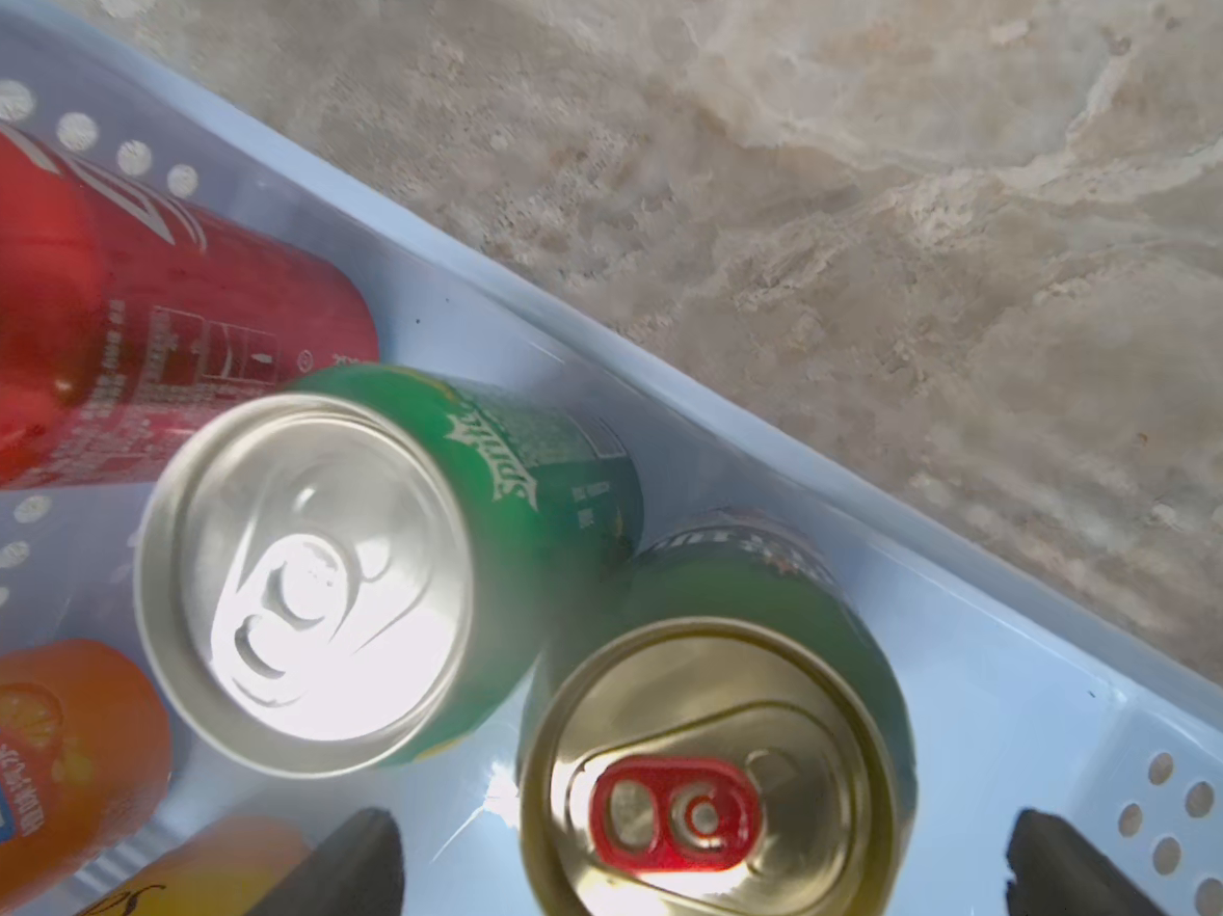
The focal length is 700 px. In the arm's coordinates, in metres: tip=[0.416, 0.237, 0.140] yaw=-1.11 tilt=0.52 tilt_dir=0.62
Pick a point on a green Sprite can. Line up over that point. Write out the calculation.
Green Sprite can: pixel (382, 526)
Where the gripper would land: (709, 825)
Gap right in the image ≈ -0.051 m
Gap up in the image ≈ 0.040 m
Image right, in the arm's axes = (cos(yaw), sin(yaw)) = (cos(-1.11), sin(-1.11)) = (0.445, -0.896)
Image up, in the arm's axes = (-sin(yaw), cos(yaw)) = (0.896, 0.445)
Move = gap right × image right + gap up × image up = -0.051 × (0.445, -0.896) + 0.040 × (0.896, 0.445) = (0.013, 0.063) m
Goal = tip + move = (0.416, 0.237) + (0.013, 0.063) = (0.429, 0.300) m
Length of the move = √(0.013² + 0.063²) = 0.064 m
Lined up before moving (within 0.02 m)? 0.064 ≥ 0.02, so no
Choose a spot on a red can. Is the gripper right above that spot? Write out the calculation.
Red can: pixel (1, 318)
Where the gripper would land: (709, 825)
Gap right in the image ≈ -0.118 m
Gap up in the image ≈ 0.071 m
Image right, in the arm's axes = (cos(yaw), sin(yaw)) = (cos(-1.11), sin(-1.11)) = (0.445, -0.896)
Image up, in the arm's axes = (-sin(yaw), cos(yaw)) = (0.896, 0.445)
Move = gap right × image right + gap up × image up = -0.118 × (0.445, -0.896) + 0.071 × (0.896, 0.445) = (0.011, 0.137) m
Goal = tip + move = (0.416, 0.237) + (0.011, 0.137) = (0.427, 0.374) m
Length of the move = √(0.011² + 0.137²) = 0.137 m
Lined up (within 0.02 m)? 0.137 ≥ 0.02, so no
